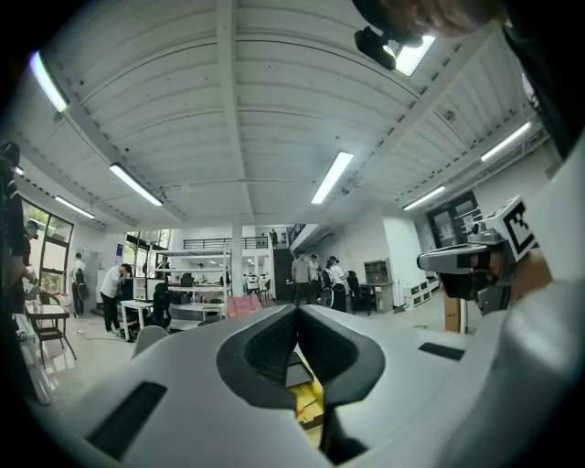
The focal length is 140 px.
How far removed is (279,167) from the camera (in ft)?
6.96

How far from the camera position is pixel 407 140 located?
1525mm

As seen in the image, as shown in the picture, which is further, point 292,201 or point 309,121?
point 292,201

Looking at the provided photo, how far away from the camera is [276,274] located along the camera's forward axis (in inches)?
201.37

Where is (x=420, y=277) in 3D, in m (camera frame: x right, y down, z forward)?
(3.638, 1.213, 3.115)

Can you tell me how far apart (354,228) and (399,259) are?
175.2cm

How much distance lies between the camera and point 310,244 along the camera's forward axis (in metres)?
5.43

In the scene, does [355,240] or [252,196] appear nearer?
[252,196]

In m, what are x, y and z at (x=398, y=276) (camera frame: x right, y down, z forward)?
(2.590, 1.033, 2.962)

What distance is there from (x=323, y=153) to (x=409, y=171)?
1.97 metres

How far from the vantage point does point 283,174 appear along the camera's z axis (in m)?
2.29

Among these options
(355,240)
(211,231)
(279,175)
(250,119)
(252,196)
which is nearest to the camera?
(250,119)

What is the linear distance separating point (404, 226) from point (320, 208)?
2581 mm

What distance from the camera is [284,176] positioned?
2353 millimetres

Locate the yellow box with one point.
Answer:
(310, 401)

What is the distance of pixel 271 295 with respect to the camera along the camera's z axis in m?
5.02

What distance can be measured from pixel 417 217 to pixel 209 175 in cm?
584.3

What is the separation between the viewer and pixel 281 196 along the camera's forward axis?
9.831 ft
